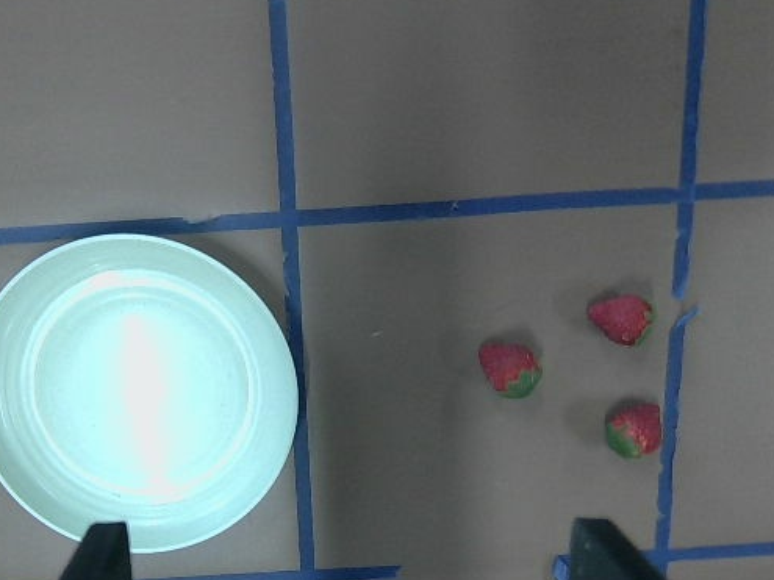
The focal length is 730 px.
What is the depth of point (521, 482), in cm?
48.1
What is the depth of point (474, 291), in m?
0.452
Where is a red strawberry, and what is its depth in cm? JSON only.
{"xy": [624, 316], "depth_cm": 42.9}
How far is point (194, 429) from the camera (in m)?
0.463
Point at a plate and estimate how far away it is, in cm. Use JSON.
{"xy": [135, 380], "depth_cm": 45.7}
